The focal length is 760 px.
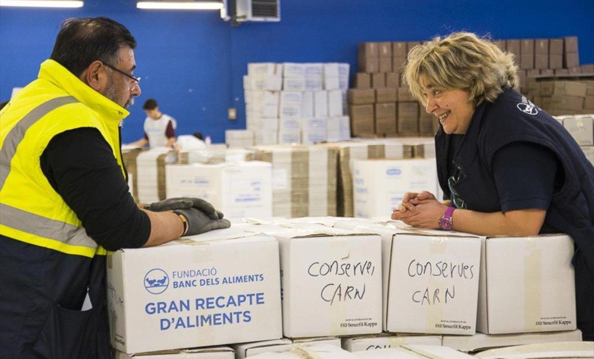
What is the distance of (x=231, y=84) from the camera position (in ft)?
44.6

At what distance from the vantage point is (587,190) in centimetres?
267

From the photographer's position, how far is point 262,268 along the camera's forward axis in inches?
97.0

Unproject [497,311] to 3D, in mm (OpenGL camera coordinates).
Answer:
(677, -447, -2564)

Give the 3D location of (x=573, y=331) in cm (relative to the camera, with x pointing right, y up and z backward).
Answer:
(97, -53, -265)

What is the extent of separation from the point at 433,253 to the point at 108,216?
1.06 metres

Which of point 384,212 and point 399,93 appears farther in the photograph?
point 399,93

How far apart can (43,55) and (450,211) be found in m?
11.3

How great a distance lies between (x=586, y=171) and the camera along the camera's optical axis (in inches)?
106

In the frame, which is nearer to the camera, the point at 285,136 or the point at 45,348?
the point at 45,348

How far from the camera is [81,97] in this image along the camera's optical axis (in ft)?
8.06

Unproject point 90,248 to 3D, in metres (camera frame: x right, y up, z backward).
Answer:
(-0.65, -0.22, -2.40)

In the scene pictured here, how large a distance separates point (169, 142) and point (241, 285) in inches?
384

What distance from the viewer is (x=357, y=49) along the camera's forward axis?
46.1 feet

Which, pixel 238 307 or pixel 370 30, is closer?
pixel 238 307

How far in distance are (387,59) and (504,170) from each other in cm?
1112

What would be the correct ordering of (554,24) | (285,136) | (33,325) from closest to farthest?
(33,325)
(285,136)
(554,24)

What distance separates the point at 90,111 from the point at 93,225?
14.1 inches

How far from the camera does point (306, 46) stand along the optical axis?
45.5 ft

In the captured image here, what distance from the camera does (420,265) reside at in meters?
2.54

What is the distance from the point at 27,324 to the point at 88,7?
1148 cm

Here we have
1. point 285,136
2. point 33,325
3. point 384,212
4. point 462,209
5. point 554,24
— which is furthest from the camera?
point 554,24

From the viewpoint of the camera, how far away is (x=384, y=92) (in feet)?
42.8
